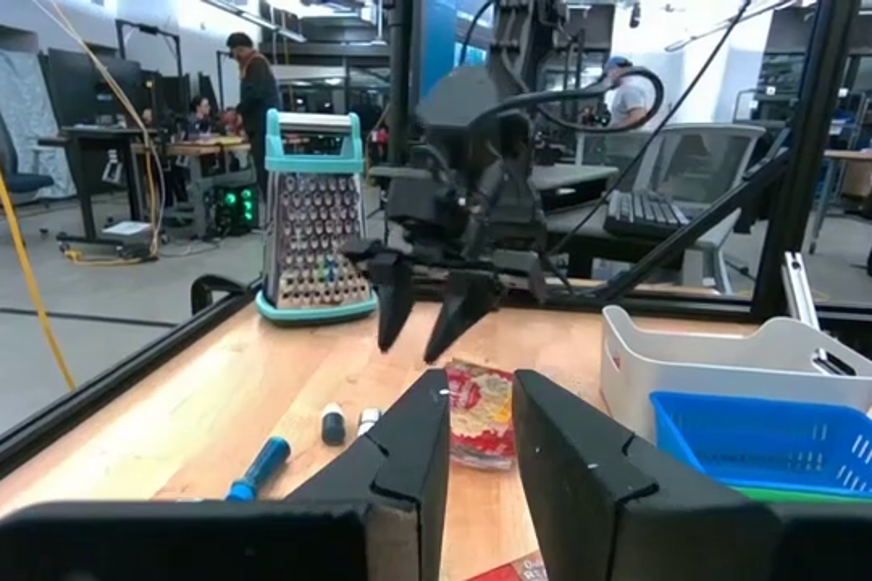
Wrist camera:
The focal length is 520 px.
Question: Tell me the distance between the camera and the red popcorn packet at (478, 384).
(1) 49.5 cm
(2) 14.8 cm
(3) 33.1 cm
(4) 22.2 cm
Answer: (1) 49.5 cm

